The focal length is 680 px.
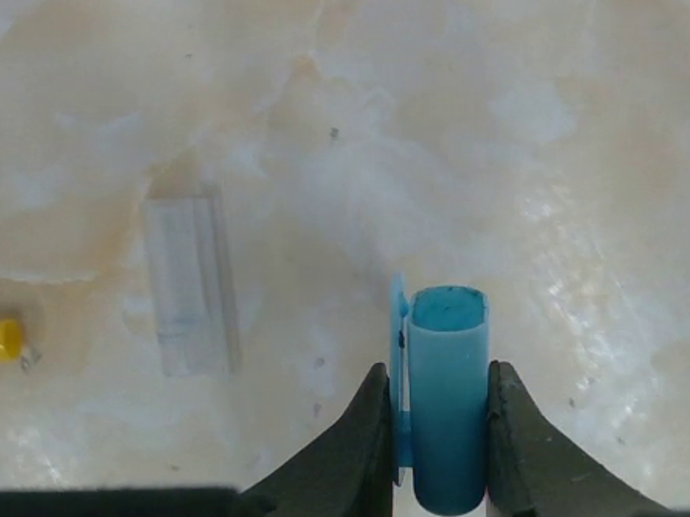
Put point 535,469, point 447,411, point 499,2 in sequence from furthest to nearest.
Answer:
1. point 499,2
2. point 447,411
3. point 535,469

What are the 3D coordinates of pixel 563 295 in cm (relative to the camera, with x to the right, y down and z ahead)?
(5.6, 0.9, 16.7)

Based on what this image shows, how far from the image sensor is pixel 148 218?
0.539ft

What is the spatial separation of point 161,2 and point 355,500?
12.5 centimetres

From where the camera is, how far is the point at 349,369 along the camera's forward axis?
0.549 ft

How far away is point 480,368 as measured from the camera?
0.372ft

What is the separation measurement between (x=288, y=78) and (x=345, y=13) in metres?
0.020

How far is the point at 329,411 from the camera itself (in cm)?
16.8

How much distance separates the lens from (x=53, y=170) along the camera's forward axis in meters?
0.163

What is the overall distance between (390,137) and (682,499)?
4.95 inches

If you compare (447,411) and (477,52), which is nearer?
(447,411)

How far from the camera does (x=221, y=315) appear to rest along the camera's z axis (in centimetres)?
16.6

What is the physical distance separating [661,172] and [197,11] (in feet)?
0.390

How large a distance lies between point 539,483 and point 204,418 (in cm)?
10.5

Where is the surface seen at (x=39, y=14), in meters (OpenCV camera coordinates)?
(-0.066, -0.053, 0.161)

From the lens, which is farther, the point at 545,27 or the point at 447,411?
the point at 545,27

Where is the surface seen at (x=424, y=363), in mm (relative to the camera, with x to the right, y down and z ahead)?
(14, 18, 112)

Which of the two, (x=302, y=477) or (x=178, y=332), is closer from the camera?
(x=302, y=477)

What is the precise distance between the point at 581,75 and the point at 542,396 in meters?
0.082

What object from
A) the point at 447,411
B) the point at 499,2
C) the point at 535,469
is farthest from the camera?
the point at 499,2

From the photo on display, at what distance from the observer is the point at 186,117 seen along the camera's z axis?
0.163m

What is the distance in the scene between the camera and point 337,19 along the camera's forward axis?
16.2cm

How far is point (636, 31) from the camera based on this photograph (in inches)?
6.39
